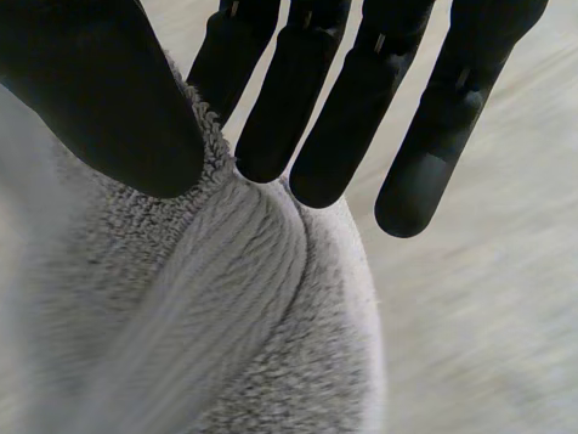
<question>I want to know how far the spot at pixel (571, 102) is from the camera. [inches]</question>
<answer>27.2 in</answer>
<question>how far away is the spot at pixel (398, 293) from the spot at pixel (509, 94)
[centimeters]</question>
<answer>34.6 cm</answer>
